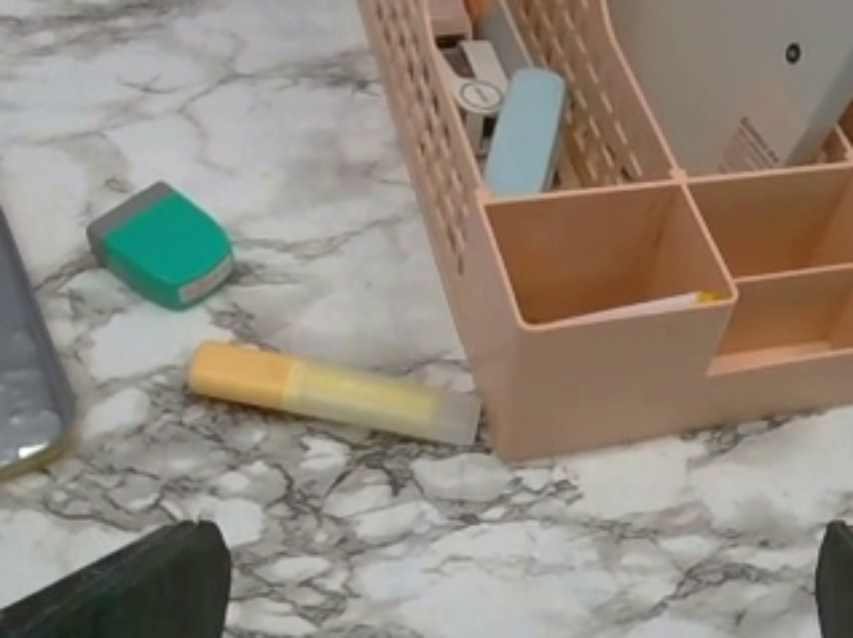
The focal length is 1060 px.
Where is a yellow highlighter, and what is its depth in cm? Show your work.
Position in the image: (226, 371)
Opposite edges: (193, 365), (480, 420)
Span in pixels = √((480 − 193)² + (420 − 365)²) = 292 px
Physical span ≈ 11.7 cm
Depth = focal length × physical span ÷ span in pixels = 1060 × 11.7 ÷ 292 = 42.5 cm
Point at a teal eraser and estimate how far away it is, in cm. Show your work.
Position in the image: (156, 242)
Opposite edges: (122, 206), (209, 293)
Span in pixels = √((209 − 122)² + (293 − 206)²) = 123 px
Physical span ≈ 5.6 cm
Depth = focal length × physical span ÷ span in pixels = 1060 × 5.6 ÷ 123 = 48.3 cm
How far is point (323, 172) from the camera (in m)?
0.515
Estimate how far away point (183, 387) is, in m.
0.434
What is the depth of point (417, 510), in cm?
41.8
